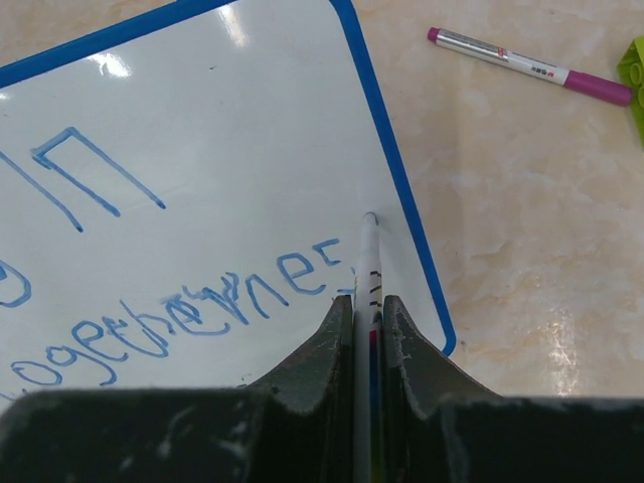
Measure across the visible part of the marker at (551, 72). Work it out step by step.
True span ≈ 14.3 cm
Edges: (428, 32), (631, 98)
Span in the image = √((631 - 428)² + (98 - 32)²) = 213 px
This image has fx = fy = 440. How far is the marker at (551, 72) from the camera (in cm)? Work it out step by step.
Distance from the camera = focal length × true span / span in the image = 440 × 14.3 / 213 = 29.5 cm
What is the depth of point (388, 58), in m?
0.32
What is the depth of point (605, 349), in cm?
26.3
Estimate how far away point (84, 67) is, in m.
0.15
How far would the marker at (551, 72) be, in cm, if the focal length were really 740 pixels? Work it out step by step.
Distance from the camera = focal length × true span / span in the image = 740 × 14.3 / 213 = 49.7 cm
